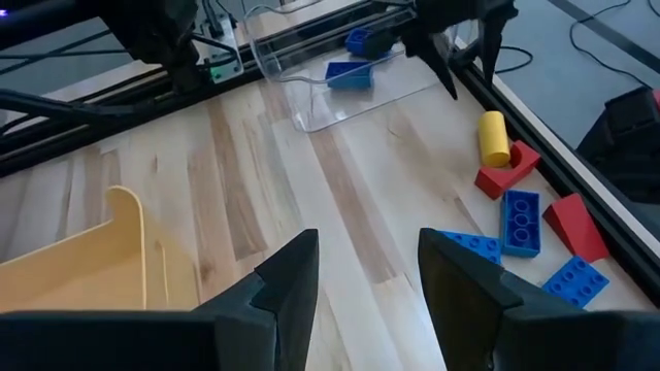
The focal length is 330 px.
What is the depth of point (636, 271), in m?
0.30
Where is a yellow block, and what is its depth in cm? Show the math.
Pixel: (493, 138)
Edges: (480, 140), (507, 137)
Span in the image = √((507 − 480)² + (140 − 137)²) = 27 px
Real span ≈ 2.9 cm
Distance = focal length × real span / span in the image = 330 × 2.9 / 27 = 35.4 cm
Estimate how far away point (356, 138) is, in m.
0.44
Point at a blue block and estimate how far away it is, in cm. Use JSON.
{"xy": [575, 283], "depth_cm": 29.1}
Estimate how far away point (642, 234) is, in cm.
31.2
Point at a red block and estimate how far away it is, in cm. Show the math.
Pixel: (567, 216)
Edges: (558, 200), (591, 262)
Span in the image = √((591 − 558)² + (262 − 200)²) = 70 px
Real span ≈ 6.4 cm
Distance = focal length × real span / span in the image = 330 × 6.4 / 70 = 30.2 cm
